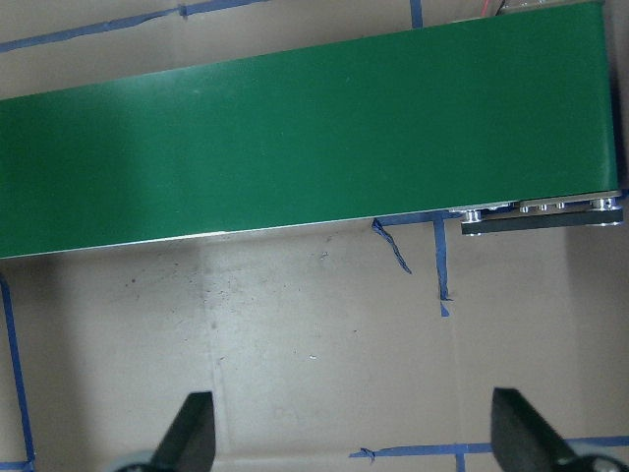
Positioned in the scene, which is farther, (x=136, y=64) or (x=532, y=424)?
(x=136, y=64)

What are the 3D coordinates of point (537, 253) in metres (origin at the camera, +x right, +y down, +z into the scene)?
(0.214, 0.017, 0.444)

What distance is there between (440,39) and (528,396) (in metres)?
0.348

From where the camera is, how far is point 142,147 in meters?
0.418

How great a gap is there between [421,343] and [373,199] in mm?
168

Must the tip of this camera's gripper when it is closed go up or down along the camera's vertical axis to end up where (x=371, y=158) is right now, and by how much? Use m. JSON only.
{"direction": "up", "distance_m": 0.124}

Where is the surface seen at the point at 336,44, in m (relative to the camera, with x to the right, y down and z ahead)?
(0.017, -0.161, 0.386)

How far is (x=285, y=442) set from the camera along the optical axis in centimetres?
49.1

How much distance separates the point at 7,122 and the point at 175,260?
20.6 centimetres

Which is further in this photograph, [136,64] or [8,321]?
[8,321]

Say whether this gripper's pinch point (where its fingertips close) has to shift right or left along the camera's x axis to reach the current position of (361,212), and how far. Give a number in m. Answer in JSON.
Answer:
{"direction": "right", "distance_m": 0.027}

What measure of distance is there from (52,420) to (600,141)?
0.628 metres

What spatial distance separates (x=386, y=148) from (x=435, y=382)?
0.243 meters

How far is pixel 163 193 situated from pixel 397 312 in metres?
0.255

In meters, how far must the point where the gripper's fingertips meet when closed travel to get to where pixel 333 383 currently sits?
0.334

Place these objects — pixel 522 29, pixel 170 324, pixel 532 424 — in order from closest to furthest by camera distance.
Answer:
pixel 532 424 → pixel 522 29 → pixel 170 324

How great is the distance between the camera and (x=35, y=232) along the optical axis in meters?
0.437

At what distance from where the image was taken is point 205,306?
1.618ft

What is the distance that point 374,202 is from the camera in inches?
15.43

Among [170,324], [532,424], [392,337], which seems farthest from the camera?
[170,324]

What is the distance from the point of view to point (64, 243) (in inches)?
17.06

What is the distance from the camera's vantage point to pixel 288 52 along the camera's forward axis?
39.2 centimetres

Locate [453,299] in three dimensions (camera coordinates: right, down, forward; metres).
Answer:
(0.137, 0.063, 0.457)

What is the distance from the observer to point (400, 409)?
47.1cm

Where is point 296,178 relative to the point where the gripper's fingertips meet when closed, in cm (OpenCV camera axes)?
(-2.9, -10.8, 24.0)

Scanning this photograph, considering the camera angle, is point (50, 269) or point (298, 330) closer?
point (298, 330)

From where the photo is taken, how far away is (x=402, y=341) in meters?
0.467
